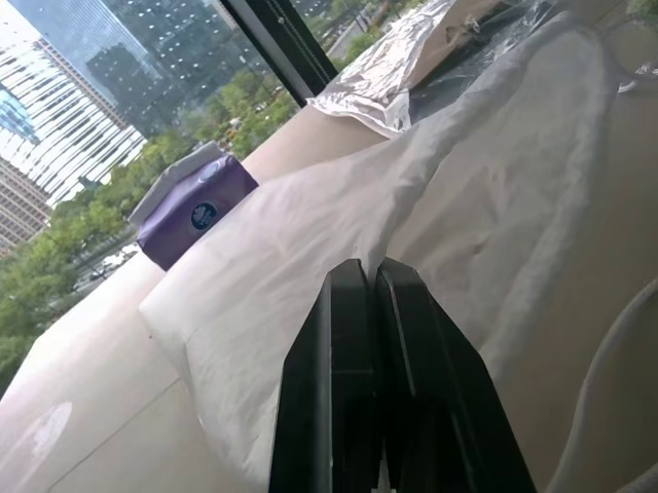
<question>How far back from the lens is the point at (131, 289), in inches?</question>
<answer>20.3 inches</answer>
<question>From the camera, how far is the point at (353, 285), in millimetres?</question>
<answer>79 millimetres</answer>
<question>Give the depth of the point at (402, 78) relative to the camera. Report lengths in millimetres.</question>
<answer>346 millimetres</answer>
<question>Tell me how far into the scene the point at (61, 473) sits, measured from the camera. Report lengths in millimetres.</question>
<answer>297 millimetres</answer>
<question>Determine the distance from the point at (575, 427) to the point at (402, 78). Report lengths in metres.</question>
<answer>0.304 metres</answer>
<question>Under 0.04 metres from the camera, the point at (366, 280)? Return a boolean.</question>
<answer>false</answer>
